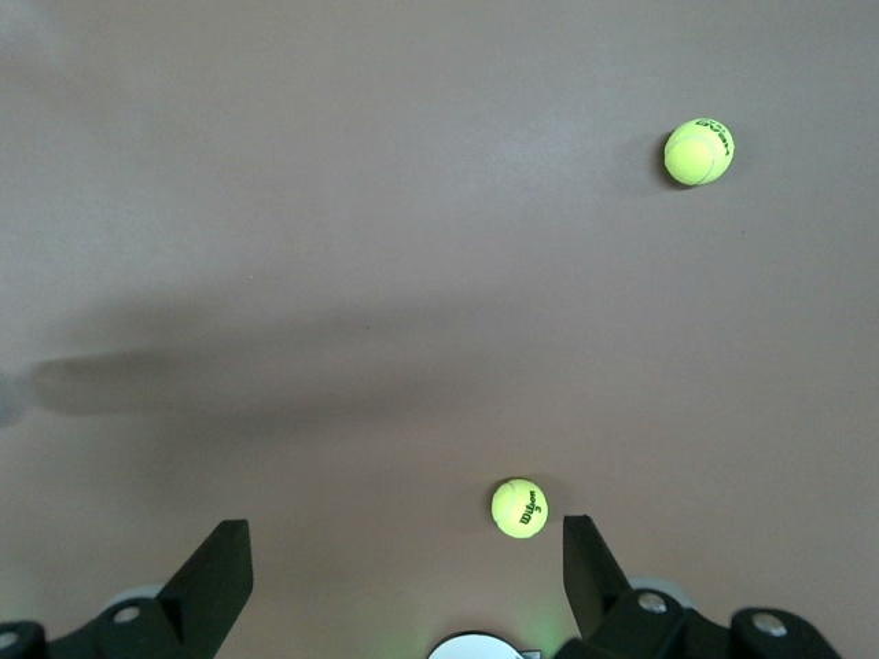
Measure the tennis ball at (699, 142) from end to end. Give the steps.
Physical size ~ 6.6 cm
Edges: (699, 118), (699, 184)
Size in the image = 184 - 118 = 66 px
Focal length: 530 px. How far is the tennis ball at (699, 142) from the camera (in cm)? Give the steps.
Depth = focal length * physical size / size in the image = 530 * 6.6 / 66 = 53.0 cm
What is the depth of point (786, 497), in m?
0.67
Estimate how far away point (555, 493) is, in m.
0.69
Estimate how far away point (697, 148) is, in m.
0.54
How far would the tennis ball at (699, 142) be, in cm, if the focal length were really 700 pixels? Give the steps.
Depth = focal length * physical size / size in the image = 700 * 6.6 / 66 = 70.0 cm
